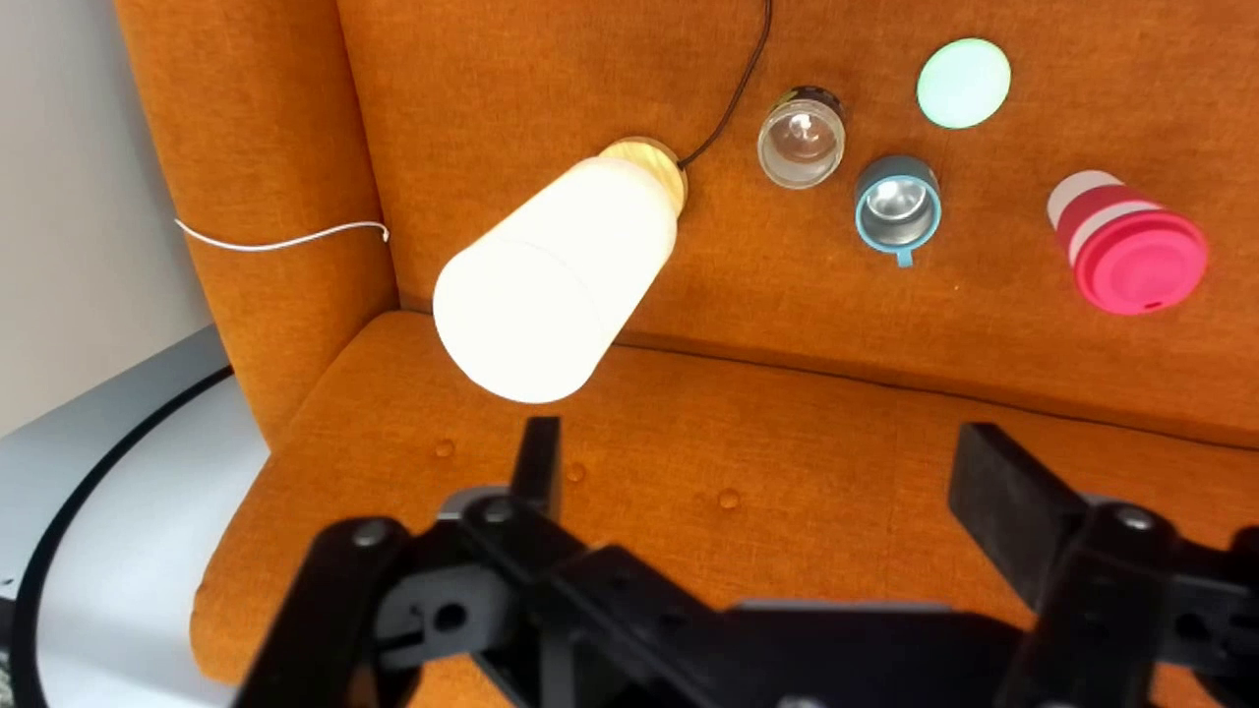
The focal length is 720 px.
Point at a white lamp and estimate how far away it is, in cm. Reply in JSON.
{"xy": [539, 291], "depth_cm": 56.4}
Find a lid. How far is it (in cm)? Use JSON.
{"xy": [1143, 257], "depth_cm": 58.2}
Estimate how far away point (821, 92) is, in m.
0.773
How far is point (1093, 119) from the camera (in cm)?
72.7
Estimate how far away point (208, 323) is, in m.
1.116
